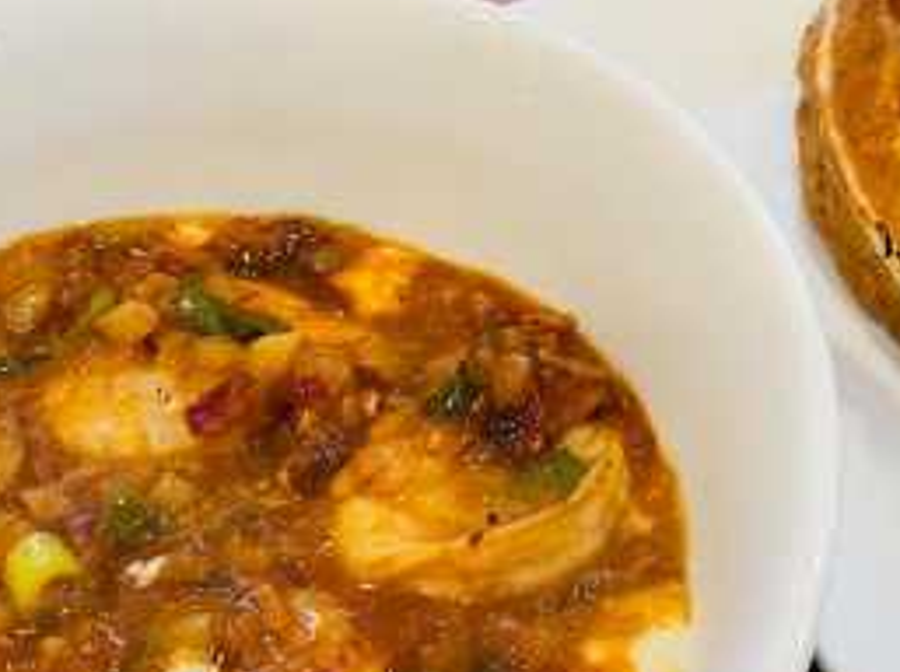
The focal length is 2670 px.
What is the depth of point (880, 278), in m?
0.525
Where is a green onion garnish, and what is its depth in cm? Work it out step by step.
Location: (218, 316)
Edges: (169, 302), (288, 330)
Size in the image = sqrt((288 - 169)**2 + (330 - 302)**2) = 122 px
Real size ~ 2.1 cm
Depth = focal length * real size / size in the image = 2670 * 2.1 / 122 = 46.0 cm
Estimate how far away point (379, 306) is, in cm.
46.5
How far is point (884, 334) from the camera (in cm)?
53.0
